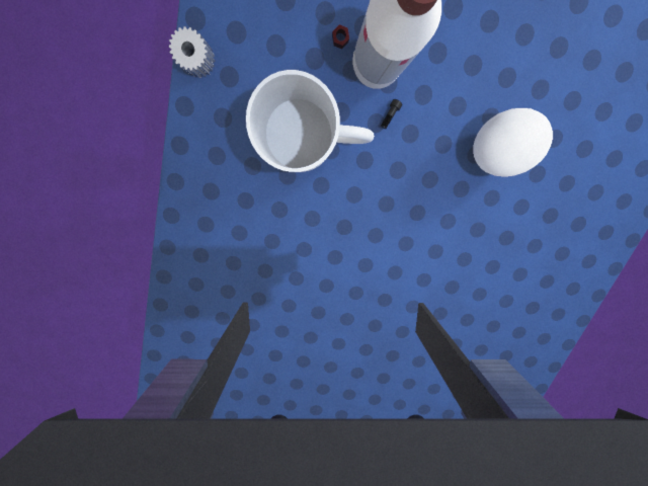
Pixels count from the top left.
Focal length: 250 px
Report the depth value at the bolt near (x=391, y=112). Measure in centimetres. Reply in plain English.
I'd say 27.7 cm.
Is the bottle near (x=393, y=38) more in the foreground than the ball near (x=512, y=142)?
Yes.
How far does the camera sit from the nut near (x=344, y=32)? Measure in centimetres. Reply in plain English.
About 26.0 cm.
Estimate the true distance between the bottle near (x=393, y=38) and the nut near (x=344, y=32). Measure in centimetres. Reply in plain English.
approx 10.1 cm
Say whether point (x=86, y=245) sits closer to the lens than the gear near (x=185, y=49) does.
No.
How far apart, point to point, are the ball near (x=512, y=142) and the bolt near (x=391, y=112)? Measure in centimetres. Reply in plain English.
It comes to 12.1 cm.
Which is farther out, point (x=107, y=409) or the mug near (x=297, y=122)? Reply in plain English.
That would be point (x=107, y=409).
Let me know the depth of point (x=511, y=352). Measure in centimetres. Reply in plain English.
Maybe 38.0 cm.
